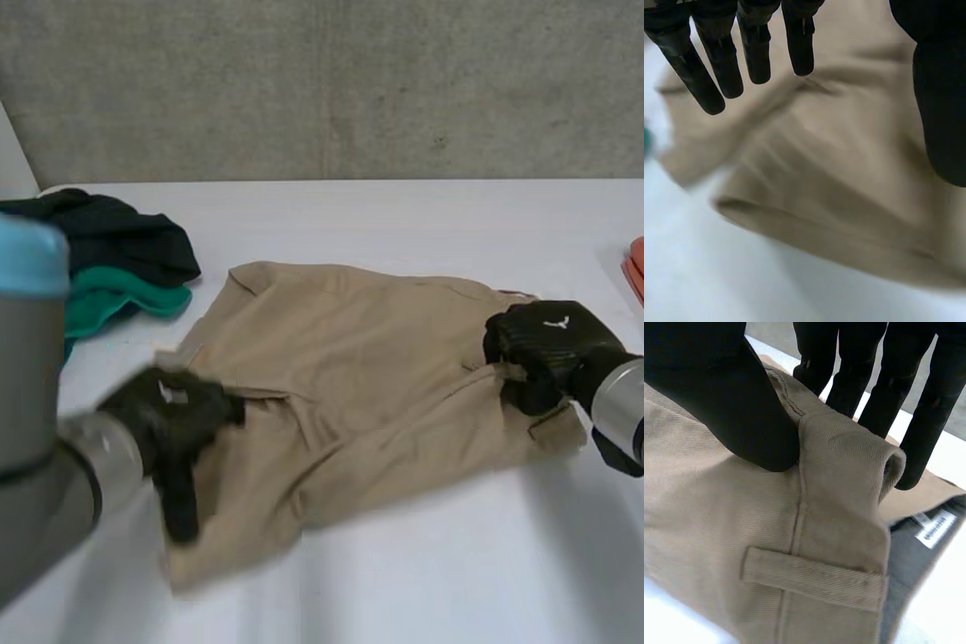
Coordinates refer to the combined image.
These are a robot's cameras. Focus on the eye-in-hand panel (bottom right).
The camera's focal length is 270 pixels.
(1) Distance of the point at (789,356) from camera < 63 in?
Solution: yes
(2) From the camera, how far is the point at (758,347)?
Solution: 815 mm
